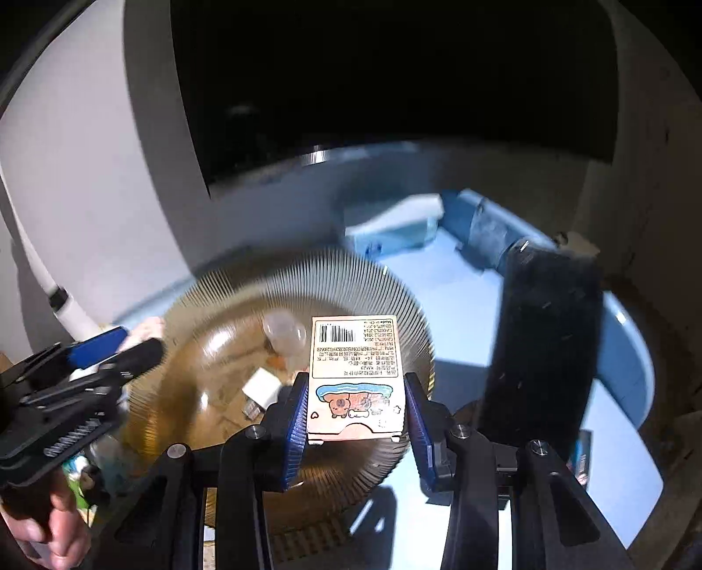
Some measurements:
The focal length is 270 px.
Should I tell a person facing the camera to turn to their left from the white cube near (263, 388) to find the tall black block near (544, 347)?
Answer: yes
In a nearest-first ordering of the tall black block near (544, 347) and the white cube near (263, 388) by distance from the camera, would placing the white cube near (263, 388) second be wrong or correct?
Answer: correct
